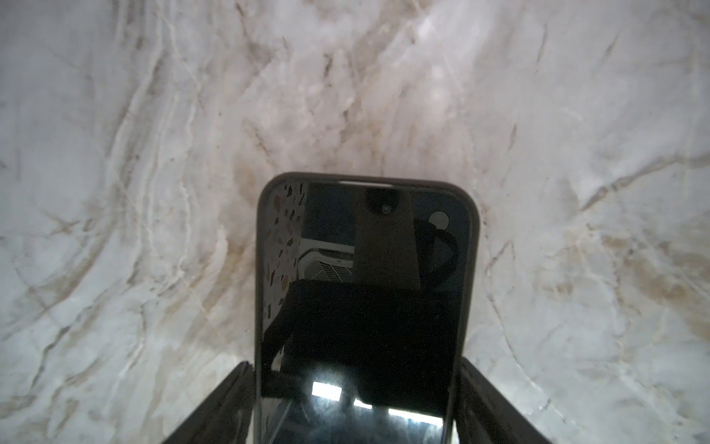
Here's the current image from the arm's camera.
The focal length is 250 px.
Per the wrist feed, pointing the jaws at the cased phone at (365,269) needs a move up.
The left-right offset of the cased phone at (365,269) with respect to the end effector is 6 mm right.
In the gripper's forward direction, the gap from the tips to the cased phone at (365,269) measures 10 mm.
